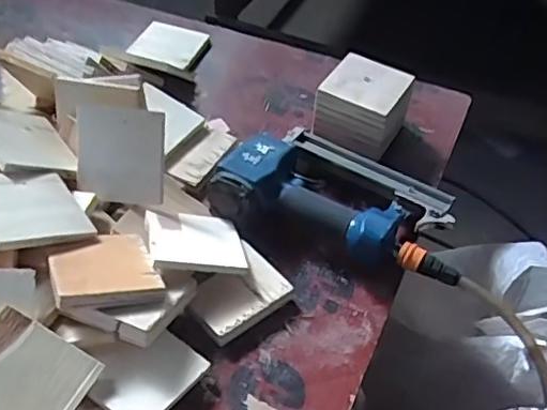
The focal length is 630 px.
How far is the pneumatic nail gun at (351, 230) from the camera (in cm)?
67.4
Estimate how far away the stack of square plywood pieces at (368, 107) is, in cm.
75.7
